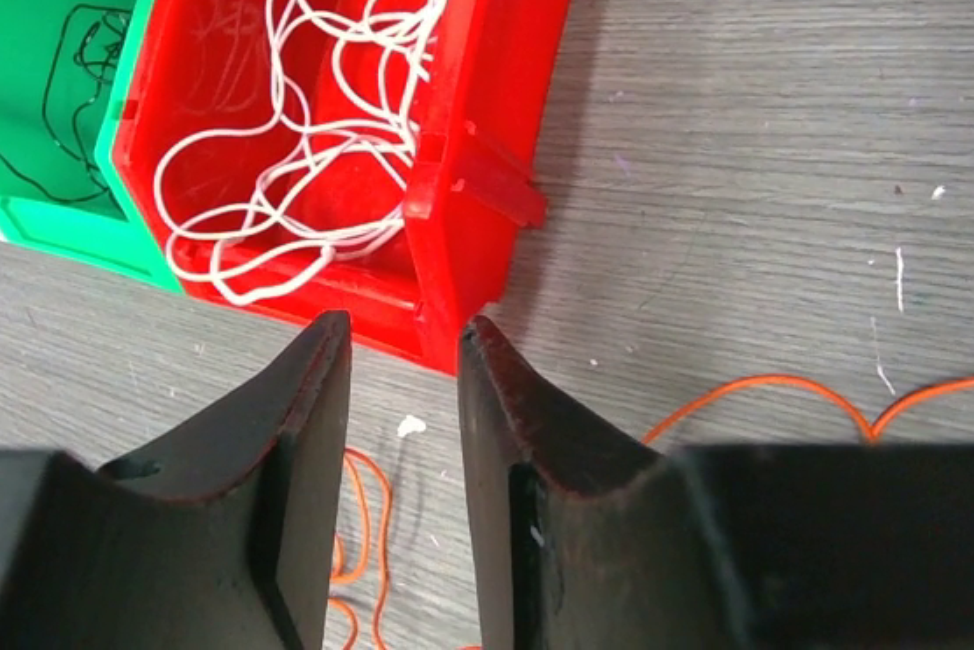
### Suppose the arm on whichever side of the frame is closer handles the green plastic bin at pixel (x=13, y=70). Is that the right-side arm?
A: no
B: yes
A

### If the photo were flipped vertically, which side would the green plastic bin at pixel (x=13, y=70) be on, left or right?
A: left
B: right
A

